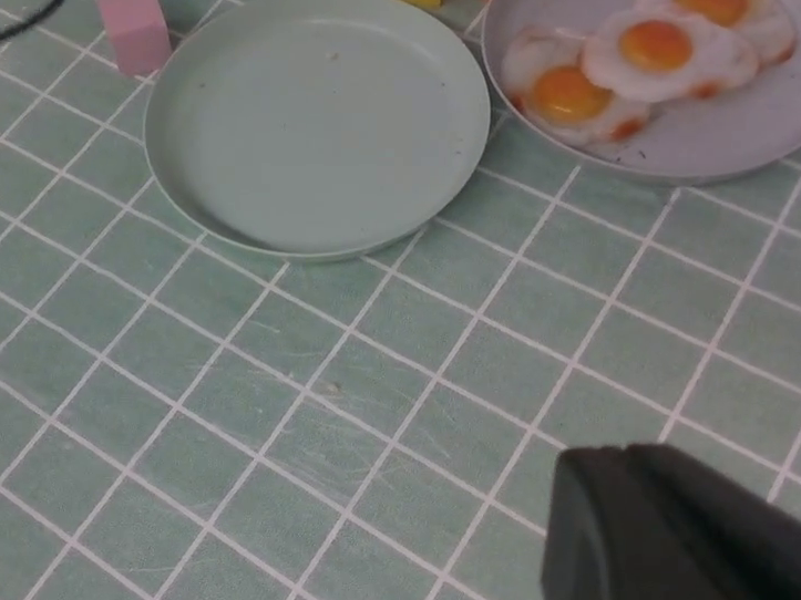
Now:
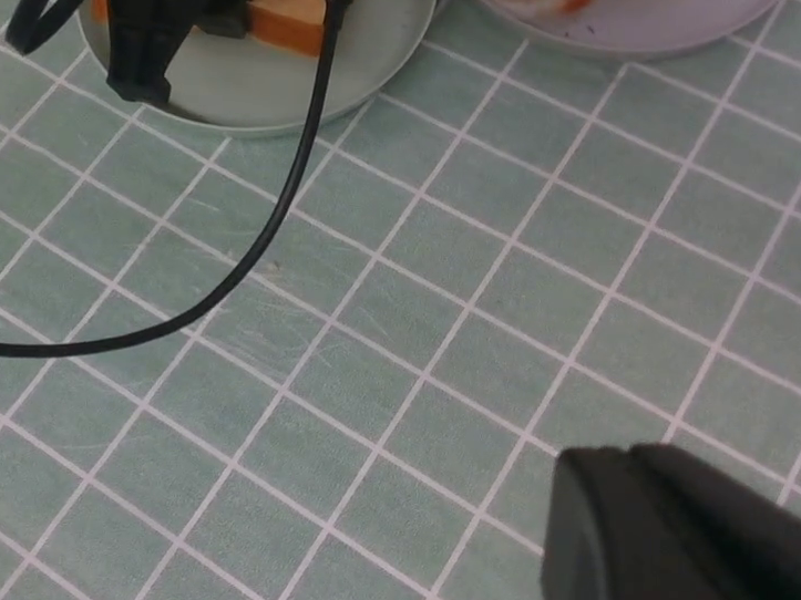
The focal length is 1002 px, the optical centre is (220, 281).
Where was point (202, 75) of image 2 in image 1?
[262, 202]
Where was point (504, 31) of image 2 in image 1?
[556, 158]
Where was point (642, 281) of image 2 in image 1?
[705, 404]
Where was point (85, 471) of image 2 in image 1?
[151, 594]
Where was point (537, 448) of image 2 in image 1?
hidden
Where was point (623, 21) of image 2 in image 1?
[674, 146]
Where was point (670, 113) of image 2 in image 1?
[726, 236]
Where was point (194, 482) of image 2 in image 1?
out of view
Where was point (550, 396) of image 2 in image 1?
hidden
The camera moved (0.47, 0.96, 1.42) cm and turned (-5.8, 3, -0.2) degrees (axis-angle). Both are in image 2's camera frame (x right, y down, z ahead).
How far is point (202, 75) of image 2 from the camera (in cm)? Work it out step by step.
Same point in image 1: (262, 202)
Lens distortion: small
With the camera's turn undone = (262, 202) rotated by (5.8, -3, 0.2) degrees = (210, 99)
Shift in y = 99 − 75 = 24 px
Pixels from centre = 99 − 281 = -182 px
Depth = (focal length × move down − pixels from centre × move ahead) ÷ shift = (1002 × 0.96 − (-182) × 1.42) ÷ 24 = (961.92 − (-258.44)) ÷ 24 = 1220.36 ÷ 24 = 50.8 cm
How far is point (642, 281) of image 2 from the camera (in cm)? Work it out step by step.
Same point in image 1: (705, 404)
Lens distortion: small
With the camera's turn undone = (705, 404) rotated by (5.8, -3, 0.2) degrees = (638, 302)
Shift in y = 302 − 281 = 21 px
Pixels from centre = 302 − 281 = 21 px
Depth = (focal length × move down − pixels from centre × move ahead) ÷ shift = (1002 × 0.96 − 21 × 1.42) ÷ 21 = (961.92 − 29.82) ÷ 21 = 932.1 ÷ 21 = 44.4 cm
